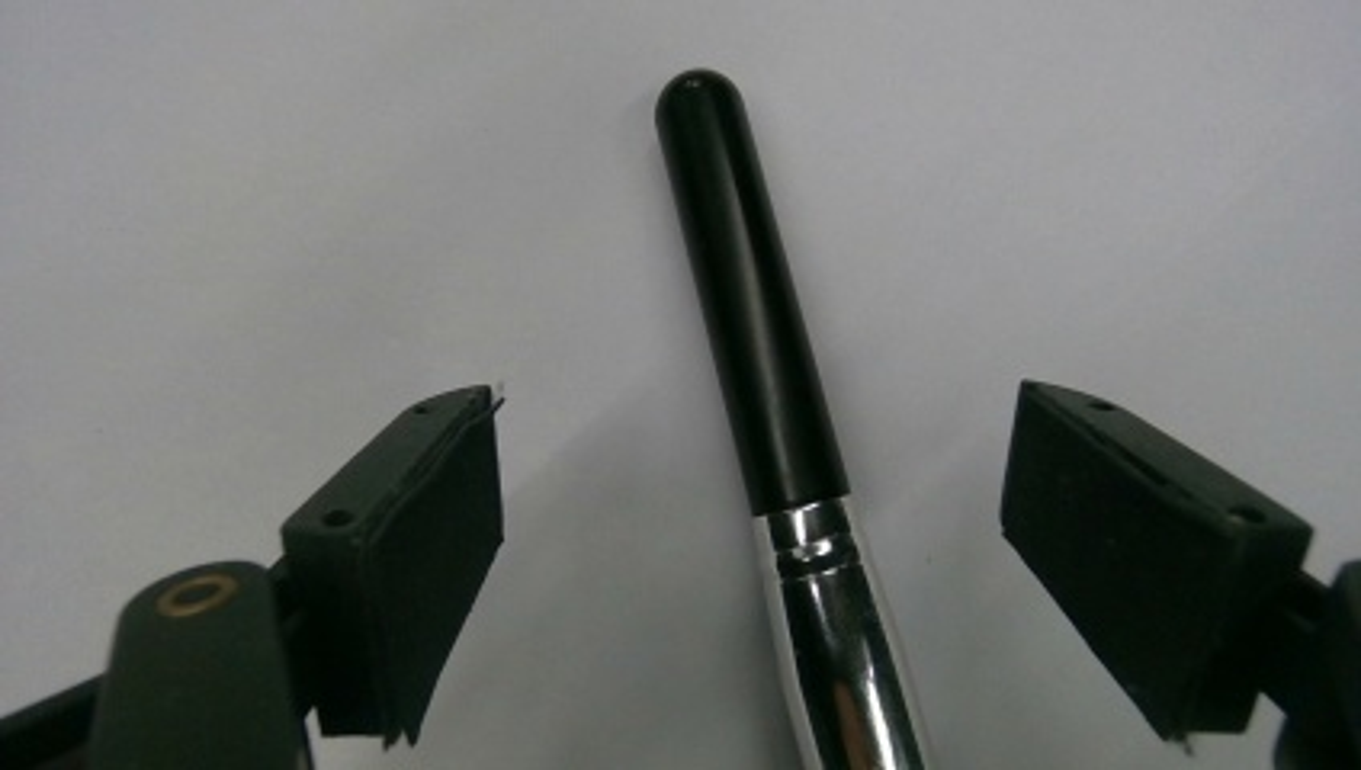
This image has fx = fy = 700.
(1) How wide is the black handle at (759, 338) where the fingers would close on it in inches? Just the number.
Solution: 0.6
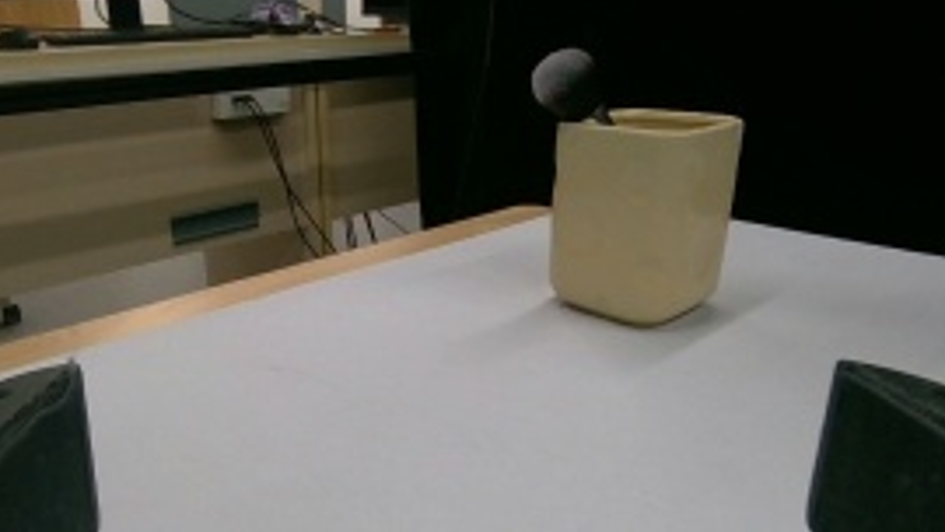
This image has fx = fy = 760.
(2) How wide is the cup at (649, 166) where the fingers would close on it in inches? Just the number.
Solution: 3.7
